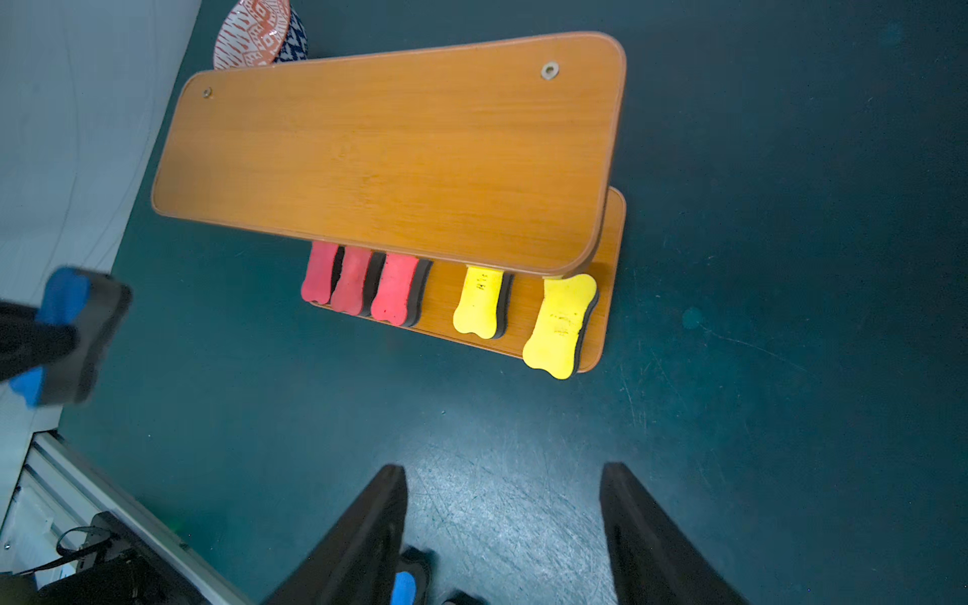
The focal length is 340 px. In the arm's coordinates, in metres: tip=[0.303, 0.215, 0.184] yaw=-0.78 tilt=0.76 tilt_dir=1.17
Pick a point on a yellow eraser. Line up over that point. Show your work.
Yellow eraser: at (552, 347)
Where the gripper would land: (575, 426)
Gap right in the picture ≈ -0.009 m
Gap up in the picture ≈ 0.052 m
Picture right, in the arm's axes = (cos(yaw), sin(yaw)) = (cos(-0.78), sin(-0.78)) = (0.711, -0.703)
Picture up, in the arm's axes = (-sin(yaw), cos(yaw)) = (0.703, 0.711)
Move = gap right · picture right + gap up · picture up = -0.009 · (0.711, -0.703) + 0.052 · (0.703, 0.711) = (0.030, 0.043) m
Goal = tip + move = (0.303, 0.215) + (0.030, 0.043) = (0.333, 0.258) m
Length of the move = √(0.030² + 0.043²) = 0.052 m
Lined up before the move (within 0.02 m)? 0.052 ≥ 0.02, so no
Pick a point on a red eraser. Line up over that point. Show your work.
Red eraser: at (317, 284)
Where the gripper would land: (575, 426)
Gap right in the picture ≈ -0.229 m
Gap up in the picture ≈ 0.112 m
Picture right, in the arm's axes = (cos(yaw), sin(yaw)) = (cos(-0.78), sin(-0.78)) = (0.711, -0.703)
Picture up, in the arm's axes = (-sin(yaw), cos(yaw)) = (0.703, 0.711)
Move = gap right · picture right + gap up · picture up = -0.229 · (0.711, -0.703) + 0.112 · (0.703, 0.711) = (-0.084, 0.241) m
Goal = tip + move = (0.303, 0.215) + (-0.084, 0.241) = (0.219, 0.456) m
Length of the move = √((-0.084)² + 0.241²) = 0.255 m
Lined up before the move (within 0.02 m)? 0.255 ≥ 0.02, so no
